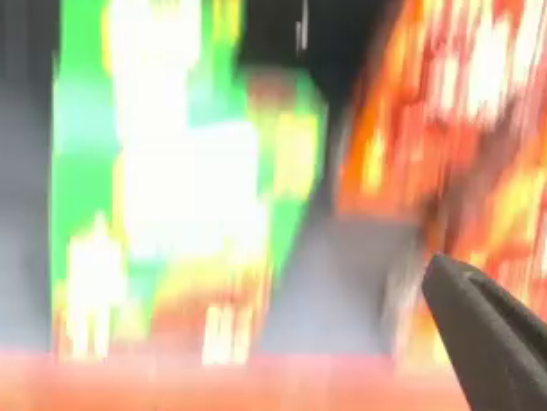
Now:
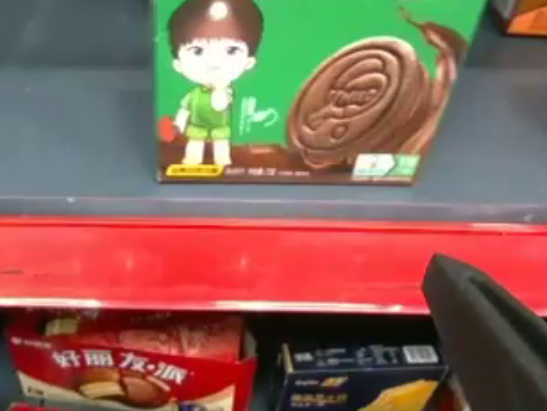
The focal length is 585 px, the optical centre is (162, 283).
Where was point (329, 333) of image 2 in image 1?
hidden
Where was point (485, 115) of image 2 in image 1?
[308, 280]
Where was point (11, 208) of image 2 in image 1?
out of view
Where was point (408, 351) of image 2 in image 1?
out of view
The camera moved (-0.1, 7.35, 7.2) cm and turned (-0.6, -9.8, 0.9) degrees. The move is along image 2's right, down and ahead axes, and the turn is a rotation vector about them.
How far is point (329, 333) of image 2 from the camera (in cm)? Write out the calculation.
In image 1: hidden, so can't triangulate
Depth by eye ≈ 58.3 cm
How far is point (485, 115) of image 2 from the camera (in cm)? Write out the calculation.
In image 1: (308, 280)
Lens distortion: small
With the camera's turn undone = (308, 280) rotated by (0.6, 9.8, -0.9) degrees = (420, 270)
Shift in y = 270 − 115 = 155 px
Pixels from centre = 270 − 283 = -13 px
Depth = (focal length × move down − pixels from centre × move ahead) ÷ shift = (585 × 7.35 − (-13) × 7.2) ÷ 155 = (4299.75 − (-93.6)) ÷ 155 = 4393.35 ÷ 155 = 28.3 cm
